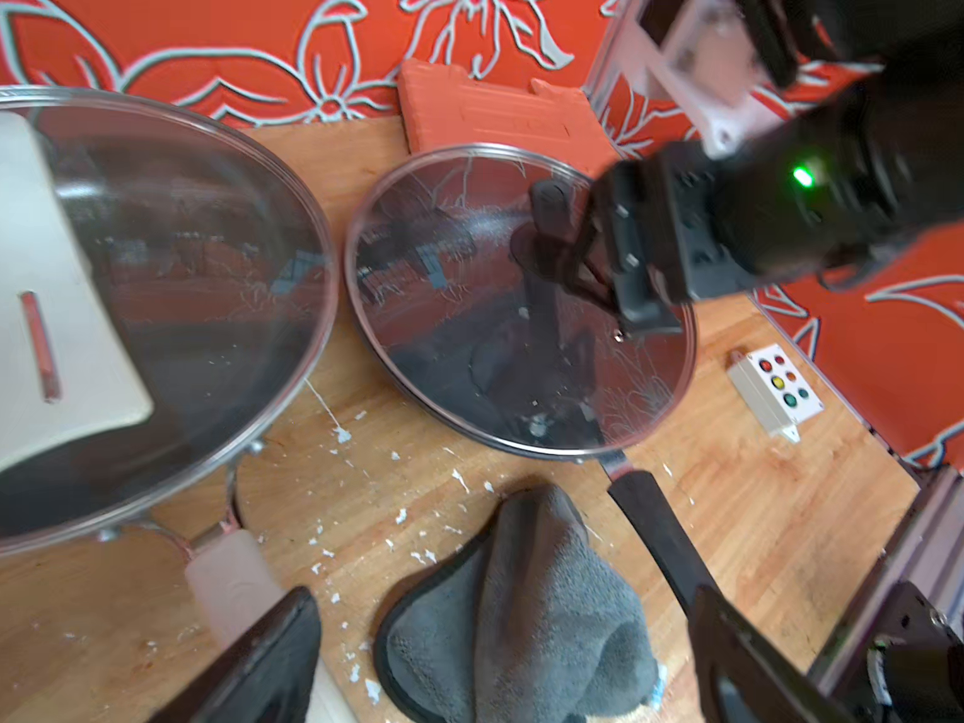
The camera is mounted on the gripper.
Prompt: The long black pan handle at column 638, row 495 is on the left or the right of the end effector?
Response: Right

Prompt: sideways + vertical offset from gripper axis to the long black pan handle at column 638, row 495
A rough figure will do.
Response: Right: 9 cm, down: 11 cm

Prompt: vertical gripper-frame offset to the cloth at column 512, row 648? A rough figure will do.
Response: Down: 15 cm

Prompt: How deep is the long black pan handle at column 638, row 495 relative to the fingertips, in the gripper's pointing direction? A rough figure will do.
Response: 16 cm

